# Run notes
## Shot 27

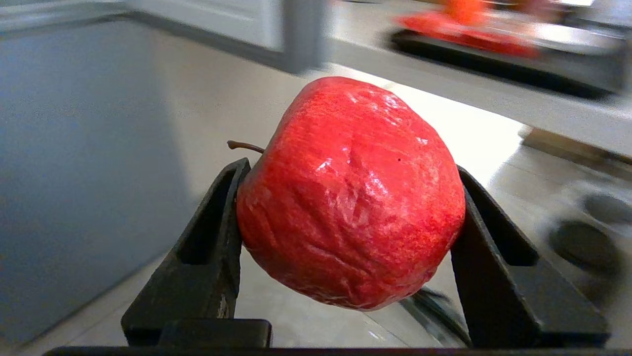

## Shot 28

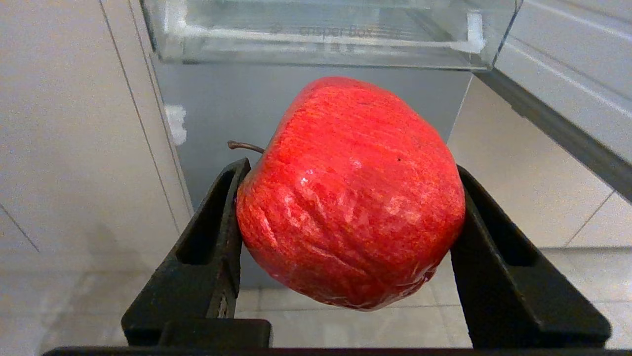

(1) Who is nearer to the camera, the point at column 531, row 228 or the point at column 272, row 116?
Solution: That would be the point at column 272, row 116.
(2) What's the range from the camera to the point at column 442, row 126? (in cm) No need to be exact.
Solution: Roughly 70 cm.
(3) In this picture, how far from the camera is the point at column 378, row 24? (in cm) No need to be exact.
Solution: Roughly 52 cm from the viewpoint.
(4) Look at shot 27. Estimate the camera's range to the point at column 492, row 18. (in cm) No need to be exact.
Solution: Looks like 51 cm.
